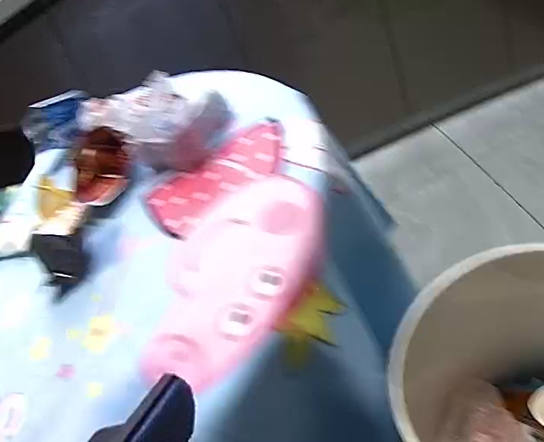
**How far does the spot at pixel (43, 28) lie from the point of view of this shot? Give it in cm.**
Approximately 85.7 cm.

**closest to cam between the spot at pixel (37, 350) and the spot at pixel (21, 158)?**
The spot at pixel (21, 158) is the nearer one.

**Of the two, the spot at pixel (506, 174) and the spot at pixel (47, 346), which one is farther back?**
My answer is the spot at pixel (506, 174).

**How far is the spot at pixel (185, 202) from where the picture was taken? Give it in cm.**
Approximately 35.5 cm.

